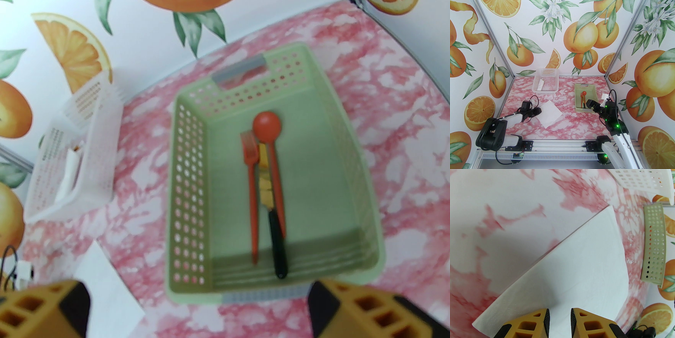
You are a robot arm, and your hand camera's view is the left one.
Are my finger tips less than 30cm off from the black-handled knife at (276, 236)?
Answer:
yep
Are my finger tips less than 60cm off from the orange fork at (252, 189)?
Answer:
yep
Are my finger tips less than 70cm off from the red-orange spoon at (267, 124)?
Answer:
yep
